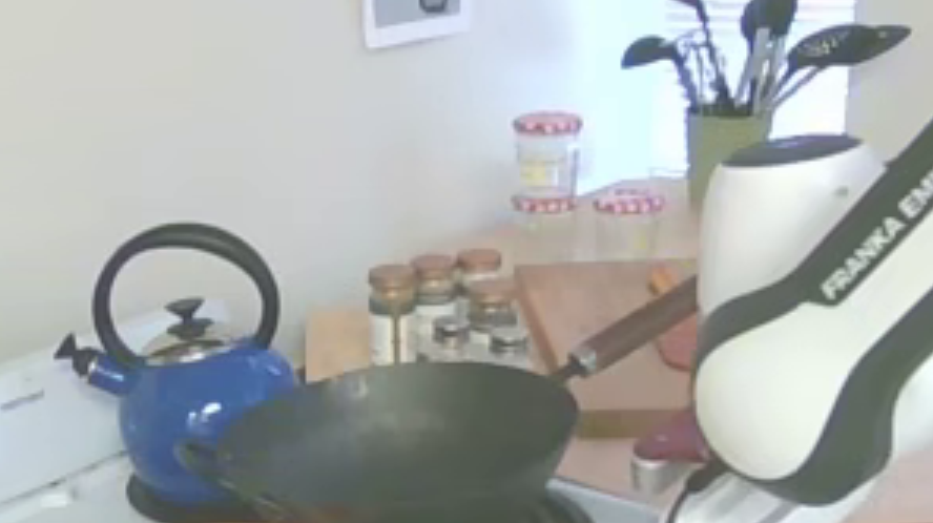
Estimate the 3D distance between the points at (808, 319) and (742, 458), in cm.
7.2
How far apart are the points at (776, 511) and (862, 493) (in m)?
0.102
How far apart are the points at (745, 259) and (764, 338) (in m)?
0.112
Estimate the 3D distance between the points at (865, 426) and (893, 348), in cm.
3.9
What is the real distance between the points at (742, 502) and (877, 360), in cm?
18.9
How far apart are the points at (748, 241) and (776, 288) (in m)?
0.106
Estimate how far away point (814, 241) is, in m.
0.605
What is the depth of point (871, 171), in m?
0.597
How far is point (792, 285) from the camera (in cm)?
51.2
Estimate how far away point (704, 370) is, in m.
0.554
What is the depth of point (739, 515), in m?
0.661
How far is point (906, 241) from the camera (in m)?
0.465
